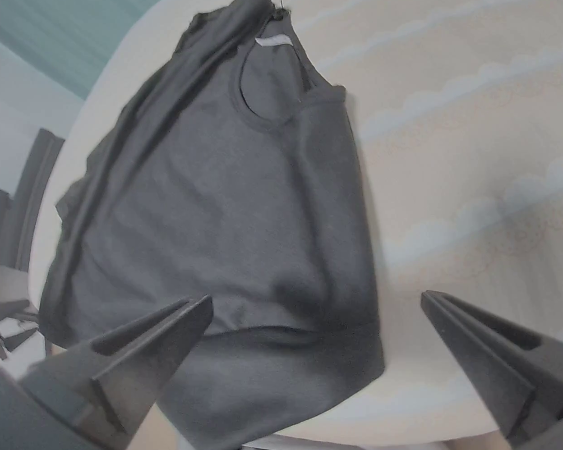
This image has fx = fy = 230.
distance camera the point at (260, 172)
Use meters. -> Looks like 0.165 meters.
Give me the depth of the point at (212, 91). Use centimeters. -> It's about 21.5 centimeters away.
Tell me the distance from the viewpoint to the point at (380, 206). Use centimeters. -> Close to 12.1 centimeters.
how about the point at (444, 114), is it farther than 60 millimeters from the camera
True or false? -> True
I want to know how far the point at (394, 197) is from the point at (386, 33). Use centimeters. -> Somewhere around 14.1 centimeters.
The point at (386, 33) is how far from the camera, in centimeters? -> Looks like 13.5 centimeters.
